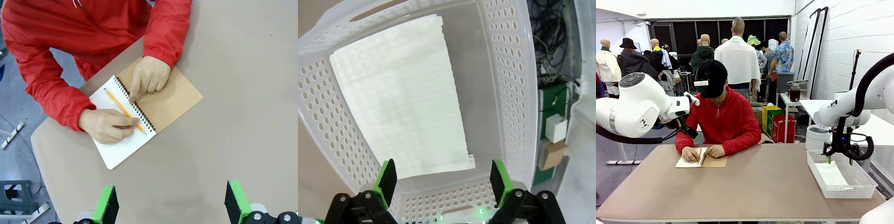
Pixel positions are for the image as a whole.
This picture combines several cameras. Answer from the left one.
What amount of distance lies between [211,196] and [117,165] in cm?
22.4

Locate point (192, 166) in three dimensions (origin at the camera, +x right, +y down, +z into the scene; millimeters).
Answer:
(90, 113, 408)

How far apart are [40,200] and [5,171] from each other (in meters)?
0.713

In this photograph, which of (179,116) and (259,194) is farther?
(179,116)

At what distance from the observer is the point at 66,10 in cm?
46.0

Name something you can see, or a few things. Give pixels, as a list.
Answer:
- yellow pencil (123, 110)

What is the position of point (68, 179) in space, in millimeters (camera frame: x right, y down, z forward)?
(-218, 179, 498)

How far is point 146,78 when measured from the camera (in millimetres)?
448

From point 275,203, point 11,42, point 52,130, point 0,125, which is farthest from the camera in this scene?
point 0,125

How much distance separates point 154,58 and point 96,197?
36.0cm

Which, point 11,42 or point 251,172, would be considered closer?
point 251,172

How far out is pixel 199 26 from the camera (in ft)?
1.701

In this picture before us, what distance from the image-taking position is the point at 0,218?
1097 millimetres

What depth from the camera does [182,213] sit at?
14.96 inches

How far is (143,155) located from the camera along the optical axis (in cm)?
45.1

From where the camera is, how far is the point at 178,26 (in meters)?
0.472

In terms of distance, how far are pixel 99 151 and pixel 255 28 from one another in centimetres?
51.8

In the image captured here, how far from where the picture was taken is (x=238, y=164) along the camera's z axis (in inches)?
14.82
